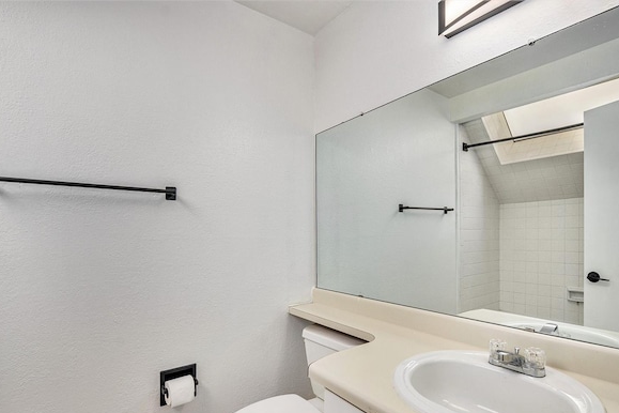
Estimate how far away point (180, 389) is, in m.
1.35
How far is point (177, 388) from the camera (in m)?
1.41
